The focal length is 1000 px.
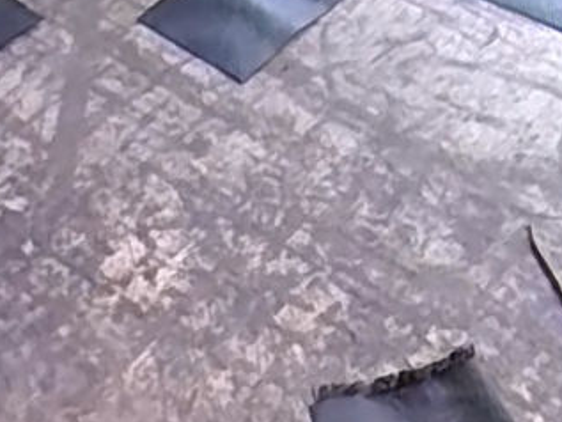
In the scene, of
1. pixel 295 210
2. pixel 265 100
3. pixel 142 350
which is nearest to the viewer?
pixel 142 350

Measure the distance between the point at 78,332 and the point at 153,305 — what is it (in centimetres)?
3.4

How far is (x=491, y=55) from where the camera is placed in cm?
56.9

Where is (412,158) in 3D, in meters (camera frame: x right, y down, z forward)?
(0.069, -0.027, 0.516)

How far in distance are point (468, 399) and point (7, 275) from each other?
0.704ft

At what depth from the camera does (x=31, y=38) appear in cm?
56.8

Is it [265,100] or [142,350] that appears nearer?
[142,350]

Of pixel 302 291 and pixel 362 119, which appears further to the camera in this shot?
pixel 362 119

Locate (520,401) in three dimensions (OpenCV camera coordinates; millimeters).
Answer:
(103, 82, 425)

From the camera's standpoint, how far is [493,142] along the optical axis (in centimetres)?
52.5

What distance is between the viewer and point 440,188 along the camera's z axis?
0.503 metres

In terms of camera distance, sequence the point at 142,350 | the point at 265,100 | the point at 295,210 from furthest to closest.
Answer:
the point at 265,100
the point at 295,210
the point at 142,350

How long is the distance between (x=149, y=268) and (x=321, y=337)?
87mm

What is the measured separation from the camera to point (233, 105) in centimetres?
54.0

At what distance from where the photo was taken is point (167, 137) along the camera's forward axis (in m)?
0.524

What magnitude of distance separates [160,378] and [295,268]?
0.082 metres

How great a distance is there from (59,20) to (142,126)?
0.102 metres

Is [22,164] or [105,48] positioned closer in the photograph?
[22,164]

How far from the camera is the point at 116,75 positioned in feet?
1.813

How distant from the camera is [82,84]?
547mm

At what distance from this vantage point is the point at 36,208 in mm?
491

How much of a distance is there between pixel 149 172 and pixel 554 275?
0.206 metres

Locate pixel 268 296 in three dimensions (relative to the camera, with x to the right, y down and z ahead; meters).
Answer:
(-0.006, 0.039, 0.459)
